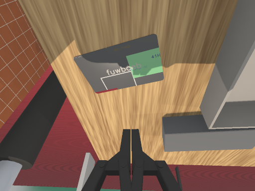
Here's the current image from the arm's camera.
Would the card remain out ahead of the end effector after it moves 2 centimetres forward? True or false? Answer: true
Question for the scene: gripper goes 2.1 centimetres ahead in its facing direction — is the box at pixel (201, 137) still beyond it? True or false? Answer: true
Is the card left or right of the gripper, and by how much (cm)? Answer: left by 0.9 centimetres
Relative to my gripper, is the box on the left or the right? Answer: right
